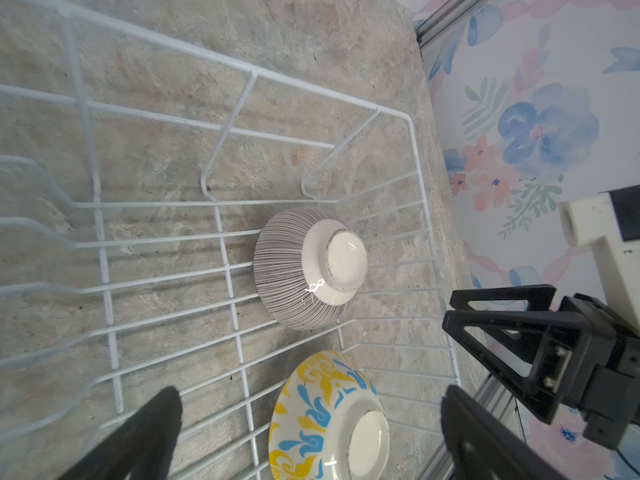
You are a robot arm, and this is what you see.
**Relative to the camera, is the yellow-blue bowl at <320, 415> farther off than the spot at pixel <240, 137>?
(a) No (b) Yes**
(a)

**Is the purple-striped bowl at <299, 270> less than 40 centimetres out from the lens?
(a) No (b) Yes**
(b)

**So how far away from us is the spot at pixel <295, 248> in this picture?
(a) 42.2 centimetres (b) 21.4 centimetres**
(b)

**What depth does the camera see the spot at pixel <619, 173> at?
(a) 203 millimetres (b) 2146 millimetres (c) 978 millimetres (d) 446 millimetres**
(d)

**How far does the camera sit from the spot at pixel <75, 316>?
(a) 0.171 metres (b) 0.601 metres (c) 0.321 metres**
(a)

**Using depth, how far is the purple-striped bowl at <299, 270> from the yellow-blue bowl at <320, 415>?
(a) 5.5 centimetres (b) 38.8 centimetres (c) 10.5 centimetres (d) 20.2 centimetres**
(c)

